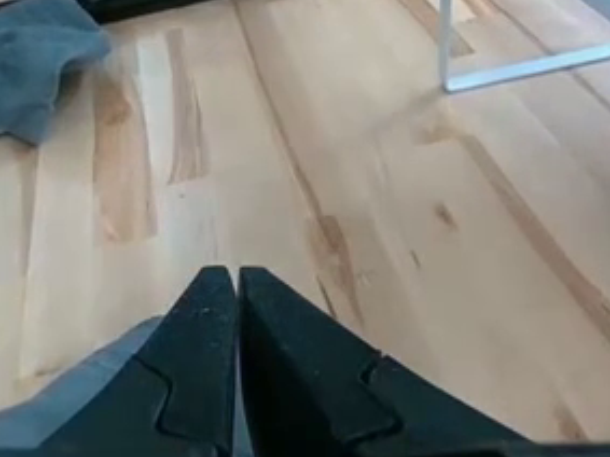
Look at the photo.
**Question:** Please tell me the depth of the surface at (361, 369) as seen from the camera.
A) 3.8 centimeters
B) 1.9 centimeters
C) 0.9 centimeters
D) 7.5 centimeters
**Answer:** D) 7.5 centimeters

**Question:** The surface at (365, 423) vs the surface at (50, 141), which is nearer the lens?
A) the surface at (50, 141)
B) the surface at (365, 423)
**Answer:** B) the surface at (365, 423)

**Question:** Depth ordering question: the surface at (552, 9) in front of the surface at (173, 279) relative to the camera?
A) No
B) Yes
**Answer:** A) No

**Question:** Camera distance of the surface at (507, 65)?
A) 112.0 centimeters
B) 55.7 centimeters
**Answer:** B) 55.7 centimeters

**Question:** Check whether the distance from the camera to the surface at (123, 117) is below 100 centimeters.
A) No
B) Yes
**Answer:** B) Yes

